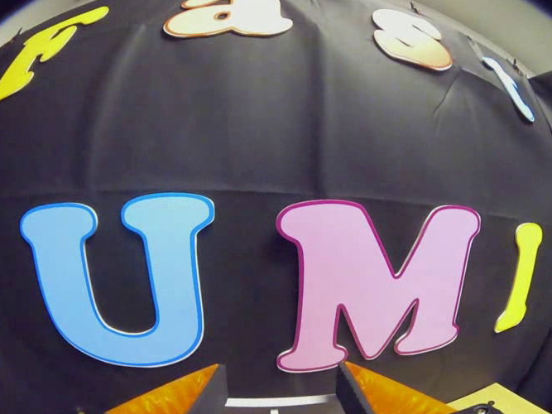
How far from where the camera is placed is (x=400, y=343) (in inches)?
14.08

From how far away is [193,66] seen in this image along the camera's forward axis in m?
0.380

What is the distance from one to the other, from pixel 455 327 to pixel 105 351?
0.643 metres

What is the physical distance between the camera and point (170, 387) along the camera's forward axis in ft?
0.300

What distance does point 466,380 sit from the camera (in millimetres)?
382

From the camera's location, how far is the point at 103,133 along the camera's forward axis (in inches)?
13.55

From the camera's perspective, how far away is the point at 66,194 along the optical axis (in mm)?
326

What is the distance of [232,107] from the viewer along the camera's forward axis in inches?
14.80

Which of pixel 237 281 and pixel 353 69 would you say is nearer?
pixel 237 281

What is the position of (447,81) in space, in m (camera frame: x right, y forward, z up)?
(0.354, 0.420, 0.329)

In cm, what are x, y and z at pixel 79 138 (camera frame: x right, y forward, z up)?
(-32.0, 33.6, 14.7)

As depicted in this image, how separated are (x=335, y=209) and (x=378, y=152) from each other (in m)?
0.127

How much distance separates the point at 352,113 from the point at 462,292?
40.5 centimetres

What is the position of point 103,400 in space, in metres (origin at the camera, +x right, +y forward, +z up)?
(-0.363, 0.306, -0.416)

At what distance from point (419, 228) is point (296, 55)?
0.393m

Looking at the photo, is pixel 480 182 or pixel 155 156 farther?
pixel 480 182

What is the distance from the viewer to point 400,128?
0.393m

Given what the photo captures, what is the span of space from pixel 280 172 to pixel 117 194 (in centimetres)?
24.0

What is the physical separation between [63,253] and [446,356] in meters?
0.738

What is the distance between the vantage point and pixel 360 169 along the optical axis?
37.9cm
